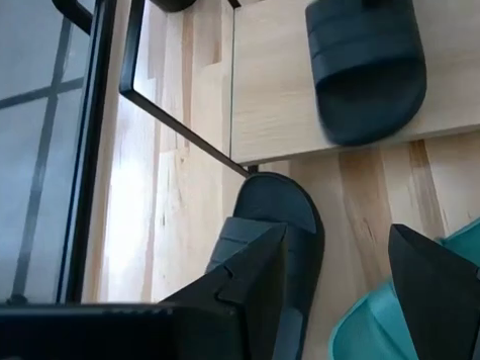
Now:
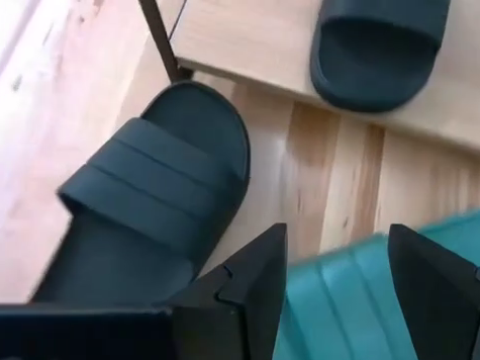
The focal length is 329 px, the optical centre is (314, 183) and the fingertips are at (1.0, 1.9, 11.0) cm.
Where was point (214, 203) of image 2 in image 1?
[298, 261]
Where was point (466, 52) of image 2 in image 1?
[467, 37]
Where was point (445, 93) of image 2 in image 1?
[460, 85]
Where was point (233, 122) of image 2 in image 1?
[295, 190]
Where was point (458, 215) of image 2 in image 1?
out of view
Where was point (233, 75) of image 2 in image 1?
[279, 157]
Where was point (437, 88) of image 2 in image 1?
[450, 85]
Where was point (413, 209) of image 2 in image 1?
[479, 197]
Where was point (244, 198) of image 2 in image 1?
[324, 247]
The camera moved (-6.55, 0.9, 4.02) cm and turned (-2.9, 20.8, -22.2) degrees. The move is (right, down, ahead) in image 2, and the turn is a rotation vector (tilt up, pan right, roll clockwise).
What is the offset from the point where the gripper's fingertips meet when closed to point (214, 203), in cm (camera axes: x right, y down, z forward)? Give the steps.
Same point in image 1: (298, 261)
Lens distortion: small
With the camera's turn undone = (298, 261) rotated by (2.9, -20.8, 22.2) degrees = (145, 214)
Shift in x = 145 - 214 = -69 px
Pixels from centre = 145 - 314 = -169 px
Depth = (focal length × move right - pixels from centre × move ahead) / shift = (329 × (-6.55) - (-169) × 4.02) / (-69) = (-2154.95 - (-679.38)) / (-69) = -1475.57 / (-69) = 21.4 cm
Right of the camera = (x - centre x) × depth / focal length = (214 - 314) × 21.4 / 329 = -6.5 cm
Down from the camera = (y - centre y) × depth / focal length = (203 - 183) × 21.4 / 329 = 1.3 cm
From the fingertips = (right, down, depth) - fingertips = (-6.5, 1.3, 21.4) - (1.0, 1.9, 11.0) = (-7.5, -0.6, 10.4) cm
Would closing now pinch that exact spot? no
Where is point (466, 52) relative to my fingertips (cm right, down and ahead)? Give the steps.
Same point in image 1: (467, 37)
Lens distortion: small
With the camera's turn undone = (467, 37) rotated by (2.9, -20.8, 22.2) degrees = (383, 76)
Shift in x = 383 - 466 = -83 px
Pixels from centre = 383 - 314 = 69 px
Depth = (focal length × move right - pixels from centre × move ahead) / shift = (329 × (-6.55) - 69 × 4.02) / (-83) = (-2154.95 - 277.38) / (-83) = -2432.33 / (-83) = 29.3 cm
Right of the camera ≈ 13.7 cm
Down from the camera ≈ -11.9 cm
From the fingertips = (right, down, depth) - fingertips = (13.7, -11.9, 29.3) - (1.0, 1.9, 11.0) = (12.7, -13.8, 18.3) cm
Would closing now pinch that exact spot? no
